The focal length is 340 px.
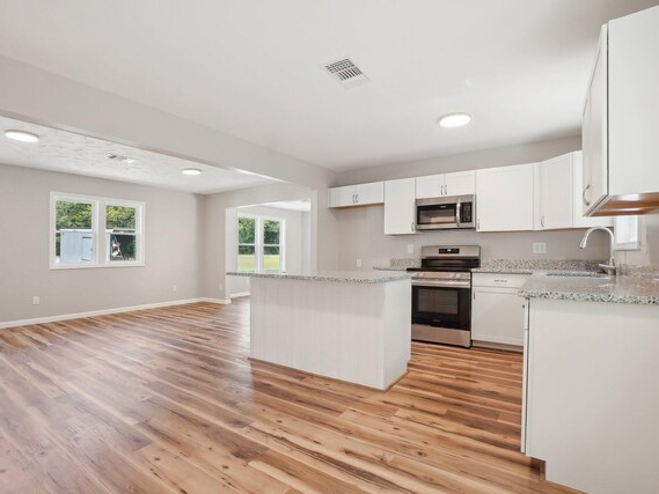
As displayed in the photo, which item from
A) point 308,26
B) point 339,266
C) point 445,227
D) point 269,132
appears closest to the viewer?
point 308,26

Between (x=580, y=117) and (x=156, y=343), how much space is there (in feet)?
17.2

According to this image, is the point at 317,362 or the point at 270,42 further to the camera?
the point at 317,362

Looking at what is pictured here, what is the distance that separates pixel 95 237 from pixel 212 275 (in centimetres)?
238

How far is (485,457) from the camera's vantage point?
1890 mm

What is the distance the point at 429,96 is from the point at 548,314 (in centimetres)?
205

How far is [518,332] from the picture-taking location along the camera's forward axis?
380 centimetres

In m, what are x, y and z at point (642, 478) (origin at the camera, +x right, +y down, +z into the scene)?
(1.30, 0.97, 1.47)

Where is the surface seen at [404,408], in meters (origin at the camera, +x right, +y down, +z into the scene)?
(0.53, 1.16, 2.46)

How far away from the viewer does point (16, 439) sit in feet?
6.58

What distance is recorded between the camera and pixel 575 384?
1.59 metres

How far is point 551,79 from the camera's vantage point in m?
2.66

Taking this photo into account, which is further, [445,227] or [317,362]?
[445,227]

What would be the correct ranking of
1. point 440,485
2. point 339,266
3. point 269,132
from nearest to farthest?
point 440,485, point 269,132, point 339,266

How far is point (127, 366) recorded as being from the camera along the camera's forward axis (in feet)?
10.8

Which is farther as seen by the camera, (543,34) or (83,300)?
(83,300)

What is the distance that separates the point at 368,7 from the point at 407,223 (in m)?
3.10

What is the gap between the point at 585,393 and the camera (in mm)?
1570

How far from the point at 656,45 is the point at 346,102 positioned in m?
2.02

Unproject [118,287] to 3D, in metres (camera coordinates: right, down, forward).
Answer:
(-3.98, 0.76, 6.25)

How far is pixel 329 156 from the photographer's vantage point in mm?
4706

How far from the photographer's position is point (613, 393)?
1515 millimetres

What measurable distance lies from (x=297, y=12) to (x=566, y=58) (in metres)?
1.86
